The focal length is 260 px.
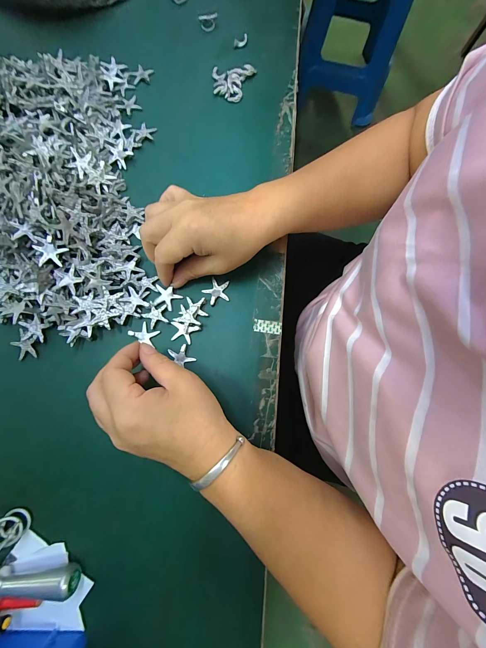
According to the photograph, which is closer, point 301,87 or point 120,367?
point 120,367

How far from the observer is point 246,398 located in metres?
0.25

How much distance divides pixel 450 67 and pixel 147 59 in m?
1.55

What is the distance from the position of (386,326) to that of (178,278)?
190 millimetres

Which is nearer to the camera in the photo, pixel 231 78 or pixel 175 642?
pixel 175 642

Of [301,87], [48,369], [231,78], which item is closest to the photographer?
[48,369]

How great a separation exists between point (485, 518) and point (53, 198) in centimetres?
38.0

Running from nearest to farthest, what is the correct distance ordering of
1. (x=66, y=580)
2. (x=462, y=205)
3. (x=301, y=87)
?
(x=462, y=205), (x=66, y=580), (x=301, y=87)

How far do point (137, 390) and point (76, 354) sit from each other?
12.1 centimetres

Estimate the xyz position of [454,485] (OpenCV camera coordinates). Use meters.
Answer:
(0.107, 0.081, 0.130)

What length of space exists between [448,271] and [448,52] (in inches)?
67.44

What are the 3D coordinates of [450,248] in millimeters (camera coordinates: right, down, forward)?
(133, -48, 165)

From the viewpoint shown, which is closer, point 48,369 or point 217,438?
point 217,438

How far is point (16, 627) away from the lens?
8.26 inches

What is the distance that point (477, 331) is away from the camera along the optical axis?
148mm

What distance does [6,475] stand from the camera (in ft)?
0.77

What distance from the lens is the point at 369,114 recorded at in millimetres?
1102

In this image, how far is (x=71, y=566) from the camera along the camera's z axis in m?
0.21

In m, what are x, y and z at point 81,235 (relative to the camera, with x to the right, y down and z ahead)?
(-0.163, -0.089, 0.260)

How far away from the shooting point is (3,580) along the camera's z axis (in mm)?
206

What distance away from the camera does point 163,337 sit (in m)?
0.26

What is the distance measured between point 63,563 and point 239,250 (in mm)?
305

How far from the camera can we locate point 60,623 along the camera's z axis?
8.34 inches
